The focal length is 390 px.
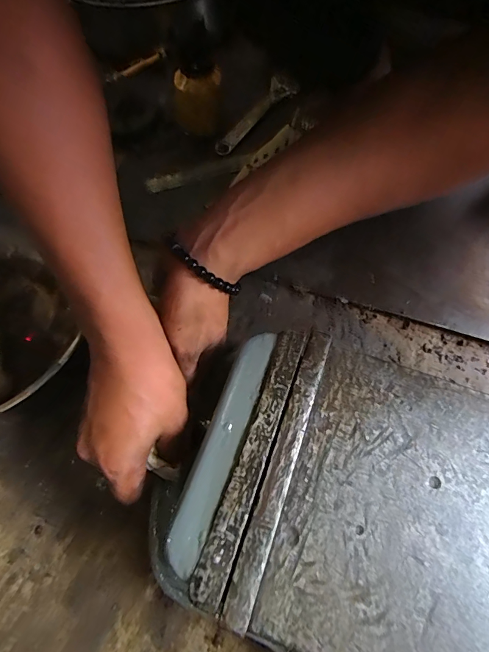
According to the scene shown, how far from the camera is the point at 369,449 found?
0.241m

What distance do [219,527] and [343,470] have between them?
0.267 ft

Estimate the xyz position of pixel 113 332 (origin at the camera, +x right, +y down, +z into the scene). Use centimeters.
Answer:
(-8.2, 0.4, 24.2)

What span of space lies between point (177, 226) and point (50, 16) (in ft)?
0.971

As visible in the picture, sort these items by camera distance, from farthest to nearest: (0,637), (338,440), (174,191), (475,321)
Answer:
1. (174,191)
2. (475,321)
3. (0,637)
4. (338,440)

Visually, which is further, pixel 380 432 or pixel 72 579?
pixel 72 579

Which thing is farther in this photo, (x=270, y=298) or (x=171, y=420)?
(x=270, y=298)

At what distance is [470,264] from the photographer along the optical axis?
43.7 centimetres

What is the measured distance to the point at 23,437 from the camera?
0.367 meters

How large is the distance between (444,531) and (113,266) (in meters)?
0.250

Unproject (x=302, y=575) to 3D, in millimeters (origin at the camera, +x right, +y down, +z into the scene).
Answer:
(32, 138, 212)

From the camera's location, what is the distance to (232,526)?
22.3cm

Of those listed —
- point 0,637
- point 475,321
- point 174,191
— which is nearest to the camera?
point 0,637

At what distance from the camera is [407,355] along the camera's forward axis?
0.397 meters

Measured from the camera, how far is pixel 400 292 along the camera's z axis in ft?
1.360

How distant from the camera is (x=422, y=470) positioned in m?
0.237

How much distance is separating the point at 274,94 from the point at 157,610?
0.622m

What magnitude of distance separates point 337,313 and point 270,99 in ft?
1.135

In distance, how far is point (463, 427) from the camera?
0.247 metres

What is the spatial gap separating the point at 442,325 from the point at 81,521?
0.392 meters

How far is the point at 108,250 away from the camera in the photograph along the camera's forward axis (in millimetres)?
231

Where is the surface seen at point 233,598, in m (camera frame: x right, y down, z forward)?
(-0.006, 0.146, 0.207)

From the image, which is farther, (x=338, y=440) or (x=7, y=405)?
(x=7, y=405)
